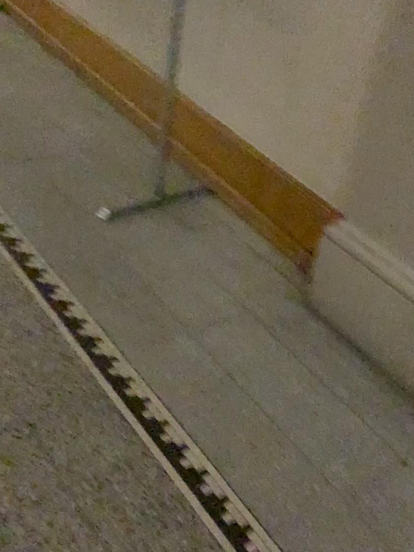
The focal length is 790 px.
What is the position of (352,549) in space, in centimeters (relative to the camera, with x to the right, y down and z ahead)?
(29, 55, 160)

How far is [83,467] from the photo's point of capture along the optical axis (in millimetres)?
1674

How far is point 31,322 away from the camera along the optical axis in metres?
2.02

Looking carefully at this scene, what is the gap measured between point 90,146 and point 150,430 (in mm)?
1321

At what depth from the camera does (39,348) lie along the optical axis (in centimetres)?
195

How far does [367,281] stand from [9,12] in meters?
2.49

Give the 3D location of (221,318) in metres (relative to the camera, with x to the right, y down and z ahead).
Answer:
(0.04, 0.11, 2.14)

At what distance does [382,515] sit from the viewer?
5.49ft

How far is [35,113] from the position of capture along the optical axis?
9.67ft

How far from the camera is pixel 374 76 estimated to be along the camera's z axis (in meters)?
1.90

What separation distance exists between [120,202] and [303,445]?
3.50ft

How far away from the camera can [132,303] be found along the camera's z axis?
2131mm

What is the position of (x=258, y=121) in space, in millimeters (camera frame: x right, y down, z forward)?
(161, -479, 2435)

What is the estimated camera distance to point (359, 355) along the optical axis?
6.86 ft

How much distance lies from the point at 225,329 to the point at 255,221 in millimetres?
533

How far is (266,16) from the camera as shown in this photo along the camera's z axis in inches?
90.2

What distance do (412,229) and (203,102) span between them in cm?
103
